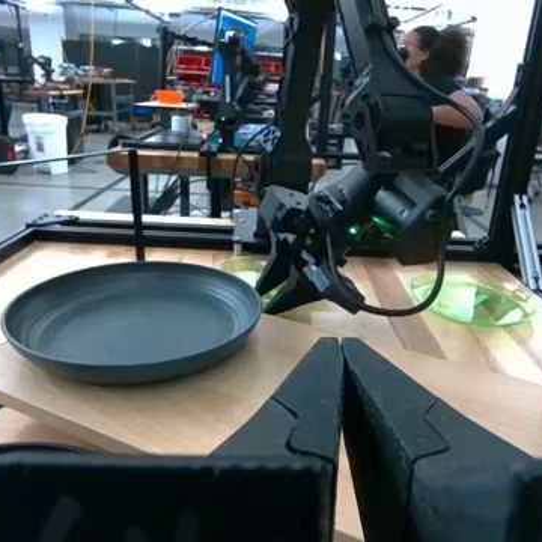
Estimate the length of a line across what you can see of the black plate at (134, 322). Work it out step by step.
True span ≈ 18.7 cm
Opposite edges: (2, 322), (256, 322)
Apparent span = 256 - 2 = 254 px
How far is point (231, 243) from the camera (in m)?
0.791
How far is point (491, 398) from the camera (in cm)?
35.8
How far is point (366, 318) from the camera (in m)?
0.585
